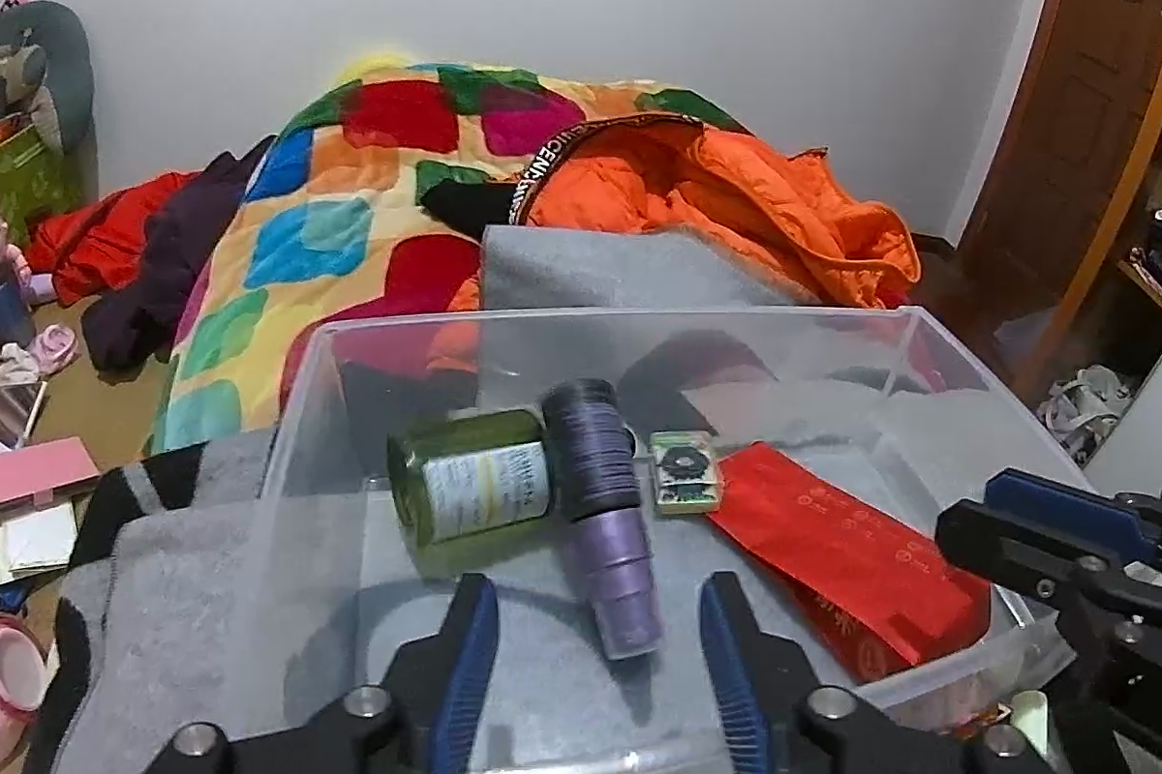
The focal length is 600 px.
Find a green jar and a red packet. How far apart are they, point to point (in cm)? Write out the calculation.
Green jar: at (469, 475), depth: about 19.0 cm
Red packet: at (872, 584), depth: about 18.9 cm
Difference across the image: about 14.4 cm
Depth difference = 19.0 - 18.9 = 0.1 cm
Distance = sqrt(difference across the image^2 + depth difference^2) = sqrt(14.4^2 + 0.1^2) = 14.4 cm
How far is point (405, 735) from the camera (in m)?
0.072
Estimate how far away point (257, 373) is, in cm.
40.5
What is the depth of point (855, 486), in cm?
26.3
